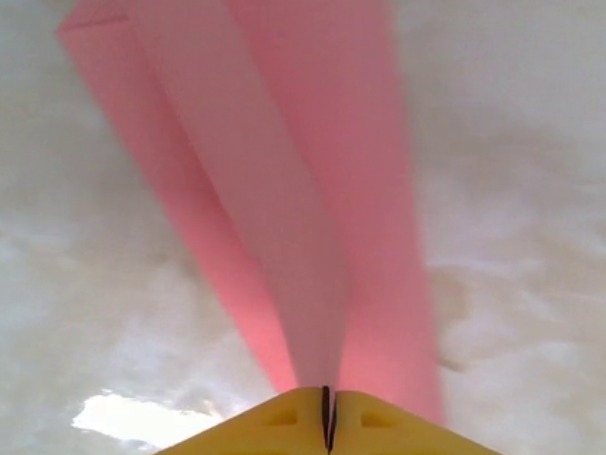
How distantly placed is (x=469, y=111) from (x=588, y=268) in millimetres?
55

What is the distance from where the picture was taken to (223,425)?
0.257ft

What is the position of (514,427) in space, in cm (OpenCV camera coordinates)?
(6.0, 5.7, 15.7)

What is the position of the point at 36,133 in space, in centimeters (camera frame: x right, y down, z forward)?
(-6.3, -2.2, 13.5)

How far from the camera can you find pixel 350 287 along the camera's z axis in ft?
0.477

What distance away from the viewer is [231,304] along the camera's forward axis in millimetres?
145

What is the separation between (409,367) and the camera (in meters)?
0.151

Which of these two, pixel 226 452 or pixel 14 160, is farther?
pixel 14 160

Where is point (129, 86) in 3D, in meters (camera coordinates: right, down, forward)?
(-0.041, -0.034, 0.134)

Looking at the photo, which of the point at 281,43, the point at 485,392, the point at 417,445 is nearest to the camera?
the point at 417,445

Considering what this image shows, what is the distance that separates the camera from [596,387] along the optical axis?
0.516 feet

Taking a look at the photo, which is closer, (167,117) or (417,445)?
(417,445)

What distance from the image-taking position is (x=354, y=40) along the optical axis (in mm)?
136

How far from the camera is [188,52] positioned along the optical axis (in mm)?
133

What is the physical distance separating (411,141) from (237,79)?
1.81 inches

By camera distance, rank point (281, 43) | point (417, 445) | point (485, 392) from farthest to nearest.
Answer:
point (485, 392), point (281, 43), point (417, 445)

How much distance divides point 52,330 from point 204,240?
45mm

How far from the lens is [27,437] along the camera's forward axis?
0.148 meters

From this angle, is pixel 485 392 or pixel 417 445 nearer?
pixel 417 445

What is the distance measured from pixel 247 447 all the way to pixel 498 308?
3.91 inches

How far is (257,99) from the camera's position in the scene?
0.447 ft

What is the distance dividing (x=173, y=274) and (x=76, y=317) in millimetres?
27

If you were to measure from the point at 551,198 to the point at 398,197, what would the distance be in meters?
0.042
